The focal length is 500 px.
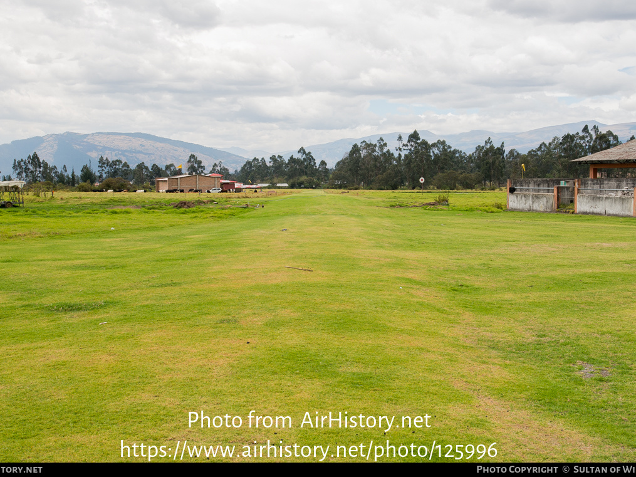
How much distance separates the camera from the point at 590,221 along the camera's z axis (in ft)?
92.6

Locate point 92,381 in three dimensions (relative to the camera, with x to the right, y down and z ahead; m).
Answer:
(-2.53, 1.60, 5.55)

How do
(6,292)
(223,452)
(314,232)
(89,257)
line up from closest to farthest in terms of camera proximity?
(223,452) < (6,292) < (89,257) < (314,232)

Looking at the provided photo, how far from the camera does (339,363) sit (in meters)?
6.14

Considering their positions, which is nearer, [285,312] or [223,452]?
[223,452]

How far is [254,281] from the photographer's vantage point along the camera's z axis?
1098 centimetres

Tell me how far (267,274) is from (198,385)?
6285 millimetres

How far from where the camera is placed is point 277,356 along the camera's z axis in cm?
631

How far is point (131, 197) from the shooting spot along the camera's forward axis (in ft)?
228

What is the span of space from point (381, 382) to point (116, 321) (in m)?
4.73

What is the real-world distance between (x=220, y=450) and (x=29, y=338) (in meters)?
4.51

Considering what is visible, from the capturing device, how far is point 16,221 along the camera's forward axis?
29760mm

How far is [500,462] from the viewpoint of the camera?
416 centimetres

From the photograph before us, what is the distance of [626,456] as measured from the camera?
167 inches

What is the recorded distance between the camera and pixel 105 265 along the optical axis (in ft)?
46.9

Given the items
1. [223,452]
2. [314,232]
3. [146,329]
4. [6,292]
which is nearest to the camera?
[223,452]

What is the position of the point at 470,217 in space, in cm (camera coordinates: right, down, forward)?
(1018, -142, 3340)

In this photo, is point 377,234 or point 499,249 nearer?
point 499,249

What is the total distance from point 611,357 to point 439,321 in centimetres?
256

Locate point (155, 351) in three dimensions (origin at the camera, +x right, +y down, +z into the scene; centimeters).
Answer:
(-215, 149, 656)

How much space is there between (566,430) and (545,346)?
264cm

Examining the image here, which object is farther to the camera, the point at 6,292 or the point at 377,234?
the point at 377,234

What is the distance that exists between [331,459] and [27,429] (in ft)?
9.15
